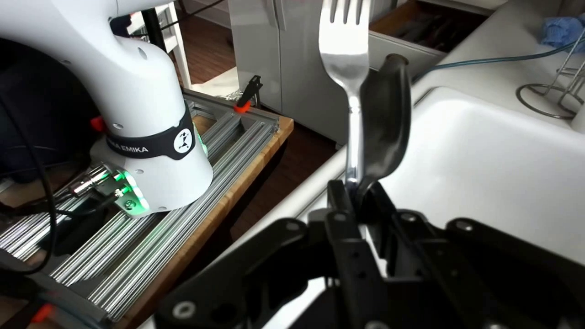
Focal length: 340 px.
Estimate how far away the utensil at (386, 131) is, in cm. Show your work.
Actual size ≈ 2.1 cm
Opposite edges: (363, 130), (409, 133)
Size in the image = √((409 - 363)² + (133 - 130)²) = 46 px
Distance = focal length × actual size / size in the image = 340 × 2.1 / 46 = 15.5 cm
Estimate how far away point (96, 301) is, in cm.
44.0
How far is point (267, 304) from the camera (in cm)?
10.7
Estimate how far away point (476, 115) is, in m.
0.677
